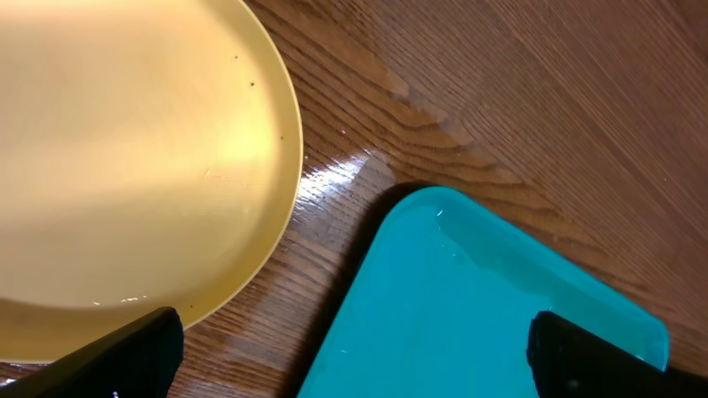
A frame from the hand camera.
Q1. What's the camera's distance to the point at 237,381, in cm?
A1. 21.5 centimetres

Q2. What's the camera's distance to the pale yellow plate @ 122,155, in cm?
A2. 17.5 centimetres

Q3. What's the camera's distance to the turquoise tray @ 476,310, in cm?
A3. 28.7 centimetres

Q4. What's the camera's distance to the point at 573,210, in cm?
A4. 32.8 centimetres

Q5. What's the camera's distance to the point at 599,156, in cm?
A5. 33.5 centimetres

